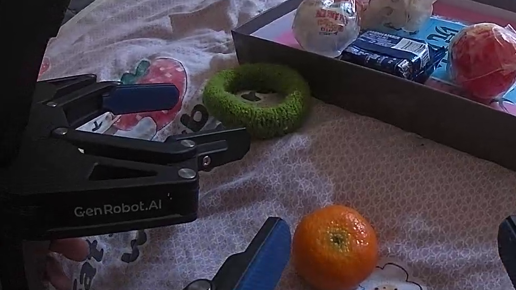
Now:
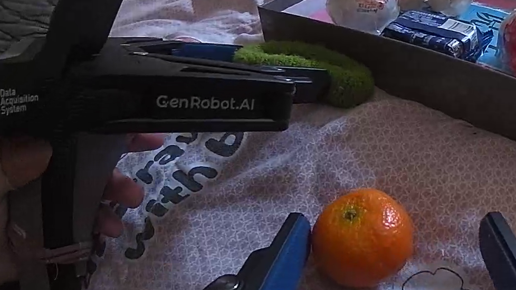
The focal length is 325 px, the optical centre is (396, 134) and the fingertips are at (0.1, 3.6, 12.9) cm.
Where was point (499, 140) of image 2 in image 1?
[444, 150]
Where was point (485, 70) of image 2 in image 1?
[429, 89]
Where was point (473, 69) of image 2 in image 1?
[419, 89]
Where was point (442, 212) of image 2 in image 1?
[390, 216]
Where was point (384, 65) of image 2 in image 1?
[341, 85]
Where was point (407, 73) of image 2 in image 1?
[361, 92]
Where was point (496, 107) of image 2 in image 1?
[441, 121]
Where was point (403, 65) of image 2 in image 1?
[357, 85]
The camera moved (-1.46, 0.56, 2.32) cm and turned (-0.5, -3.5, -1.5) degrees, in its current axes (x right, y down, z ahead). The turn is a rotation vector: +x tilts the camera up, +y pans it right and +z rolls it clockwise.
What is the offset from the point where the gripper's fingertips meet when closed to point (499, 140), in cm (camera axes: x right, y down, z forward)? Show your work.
In image 1: (444, 150)
Lens distortion: too large to triangulate
Depth by eye ≈ 16.6 cm
Right of the camera ≈ 5.5 cm
Down from the camera ≈ 0.3 cm
From the fingertips = (right, down, depth) − fingertips = (5.5, 0.3, 16.6) − (0.1, 3.6, 12.9) = (5.4, -3.3, 3.7) cm
Between the fingers? no
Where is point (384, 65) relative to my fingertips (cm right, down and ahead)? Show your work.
In image 1: (341, 85)
Lens distortion: small
Corrected for the turn = (341, 85) rotated by (0.5, 3.5, 1.5) degrees = (362, 81)
Parallax in x = 362 − 384 = -22 px
Pixels from centre = 362 − 396 = -34 px
Depth = (focal length × move right − pixels from centre × move ahead) ÷ parallax = (325 × (-1.46) − (-34) × 2.32) ÷ (-22) = (-474.5 − (-78.88)) ÷ (-22) = -395.62 ÷ (-22) = 18.0 cm
Right of the camera = (x − centre x) × depth ÷ focal length = (384 − 396) × 18.0 ÷ 325 = -0.7 cm
Down from the camera = (y − centre y) × depth ÷ focal length = (65 − 134) × 18.0 ÷ 325 = -3.8 cm
From the fingertips = (right, down, depth) − fingertips = (-0.7, -3.8, 18.0) − (0.1, 3.6, 12.9) = (-0.8, -7.4, 5.1) cm
Between the fingers? no
